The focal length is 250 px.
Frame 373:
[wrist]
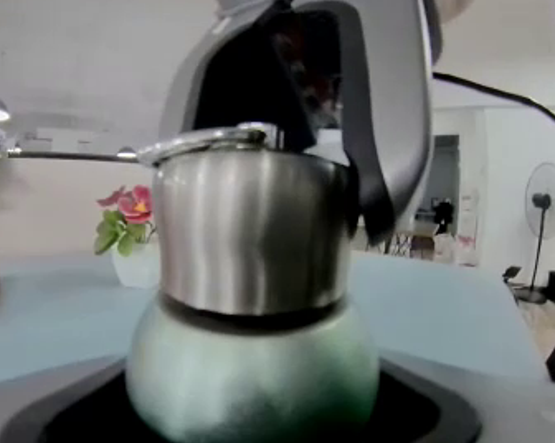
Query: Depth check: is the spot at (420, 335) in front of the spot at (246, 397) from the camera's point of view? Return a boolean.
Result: false
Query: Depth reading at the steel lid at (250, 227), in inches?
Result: Looks like 2.5 inches.
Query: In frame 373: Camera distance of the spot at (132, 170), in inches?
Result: Looks like 24.7 inches.
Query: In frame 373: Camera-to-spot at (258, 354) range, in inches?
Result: Approximately 2.5 inches.
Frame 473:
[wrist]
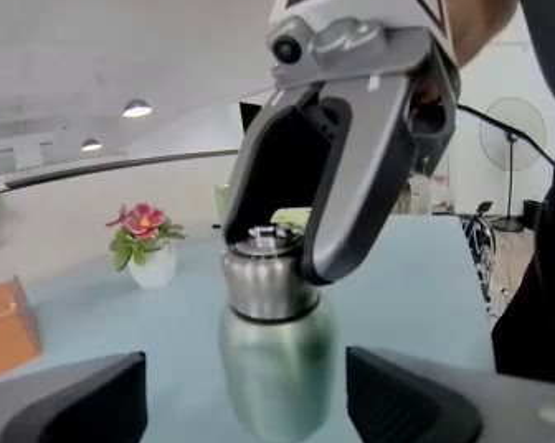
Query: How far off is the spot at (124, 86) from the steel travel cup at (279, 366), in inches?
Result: I'd say 207.3 inches.
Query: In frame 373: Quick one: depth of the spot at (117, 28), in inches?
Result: 93.5 inches, roughly.
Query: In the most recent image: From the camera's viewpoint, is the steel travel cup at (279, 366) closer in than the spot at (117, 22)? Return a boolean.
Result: true
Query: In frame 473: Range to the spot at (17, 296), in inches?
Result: 8.3 inches, roughly.
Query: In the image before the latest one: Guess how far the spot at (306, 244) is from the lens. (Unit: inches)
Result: I'd say 2.7 inches.
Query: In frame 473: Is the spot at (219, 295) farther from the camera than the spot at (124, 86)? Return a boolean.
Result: false
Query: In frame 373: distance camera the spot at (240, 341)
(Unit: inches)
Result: 2.5 inches from the camera.
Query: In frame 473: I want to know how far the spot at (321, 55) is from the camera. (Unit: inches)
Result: Approximately 5.4 inches.
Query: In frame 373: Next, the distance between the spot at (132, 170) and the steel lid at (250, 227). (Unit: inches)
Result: About 27.9 inches.
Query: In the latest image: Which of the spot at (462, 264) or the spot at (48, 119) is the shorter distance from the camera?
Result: The spot at (462, 264), I think.
